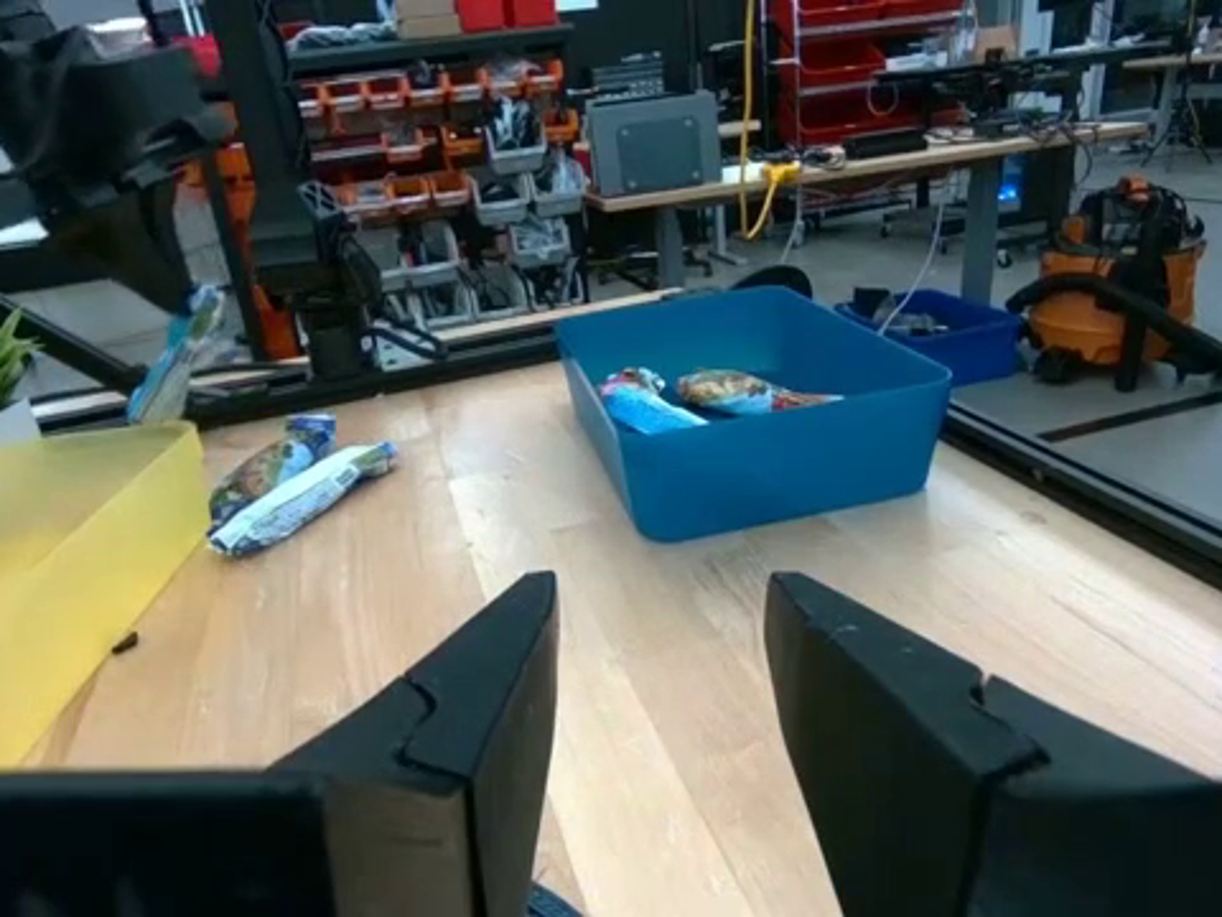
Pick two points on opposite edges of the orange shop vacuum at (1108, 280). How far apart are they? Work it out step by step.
Physical span ~ 56.9 cm
Endpoints: (1086, 198), (1136, 385)
Apparent span = sqrt((1136 - 1086)**2 + (385 - 198)**2) = 194 px
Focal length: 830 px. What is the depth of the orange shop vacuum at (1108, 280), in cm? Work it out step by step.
Depth = focal length * physical span / apparent span = 830 * 56.9 / 194 = 243.4 cm
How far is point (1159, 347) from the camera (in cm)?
240.6
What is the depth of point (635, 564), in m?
0.438
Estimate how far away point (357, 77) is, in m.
1.956
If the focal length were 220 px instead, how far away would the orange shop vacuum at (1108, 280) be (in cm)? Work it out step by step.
Depth = focal length * physical span / apparent span = 220 * 56.9 / 194 = 64.5 cm
